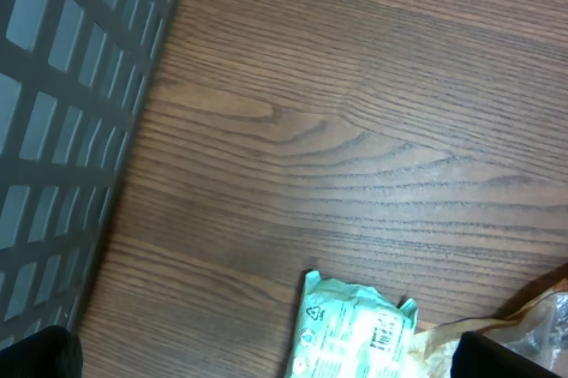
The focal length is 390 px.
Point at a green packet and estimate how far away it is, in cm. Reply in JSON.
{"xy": [353, 331], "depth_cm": 25.8}
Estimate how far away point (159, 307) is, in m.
0.29
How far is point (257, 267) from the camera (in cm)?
28.6
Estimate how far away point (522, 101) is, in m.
0.27
